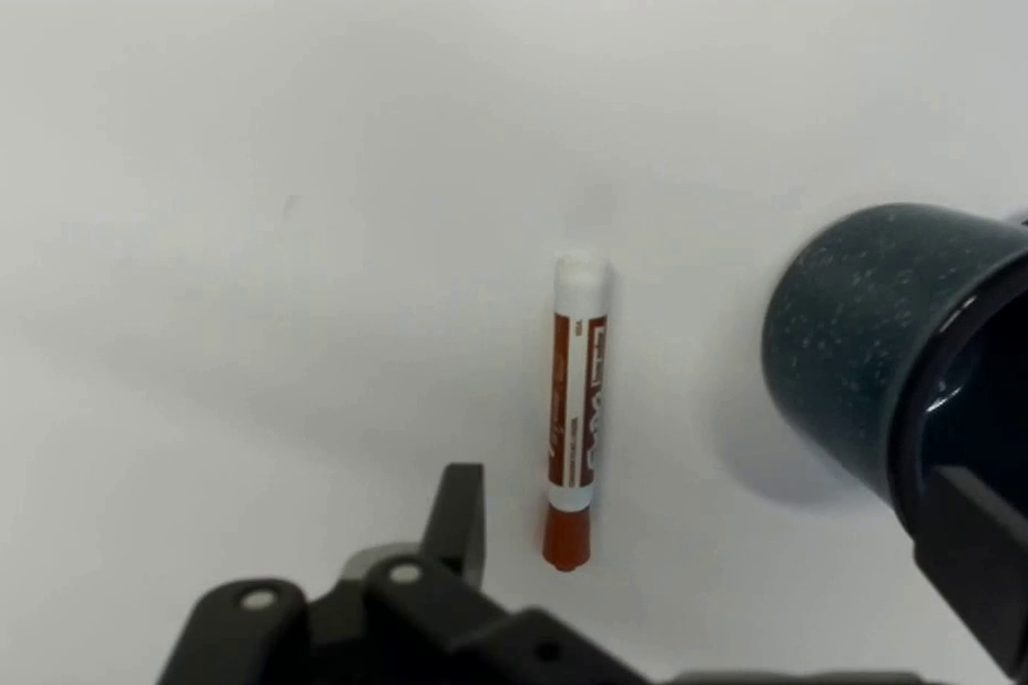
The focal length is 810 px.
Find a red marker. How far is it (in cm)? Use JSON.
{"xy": [581, 273], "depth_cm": 27.2}
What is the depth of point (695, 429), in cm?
31.1
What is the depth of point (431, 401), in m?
0.29
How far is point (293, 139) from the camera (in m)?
0.24
